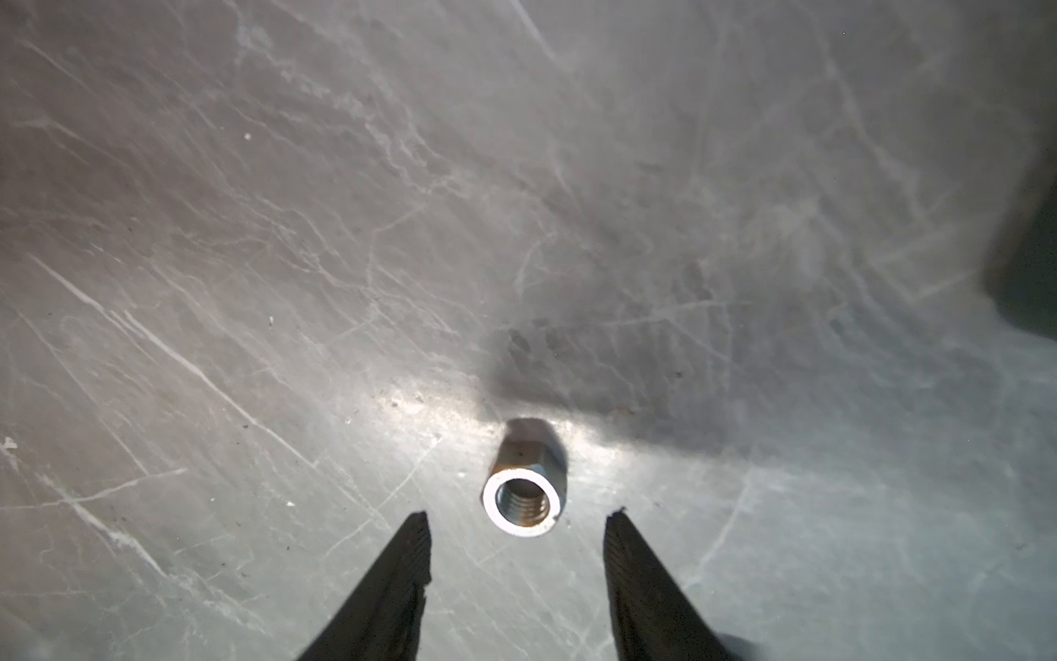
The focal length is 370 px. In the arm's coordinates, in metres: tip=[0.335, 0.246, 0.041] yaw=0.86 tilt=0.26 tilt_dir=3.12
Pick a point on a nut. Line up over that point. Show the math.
Nut: at (523, 497)
Spot straight below the gripper: (532, 476)
Gap right in the picture ≈ -0.003 m
Gap up in the picture ≈ -0.007 m
Picture right, in the arm's axes = (cos(yaw), sin(yaw)) = (cos(0.86), sin(0.86)) = (0.652, 0.758)
Picture up, in the arm's axes = (-sin(yaw), cos(yaw)) = (-0.758, 0.652)
Move = gap right × picture right + gap up × picture up = -0.003 × (0.652, 0.758) + (-0.007) × (-0.758, 0.652) = (0.003, -0.007) m
New position = tip + move = (0.335, 0.246) + (0.003, -0.007) = (0.338, 0.239) m
Length of the move = √(0.003² + (-0.007)²) = 0.008 m
Lined up before moving (within 0.02 m)? 0.008 < 0.02, so yes
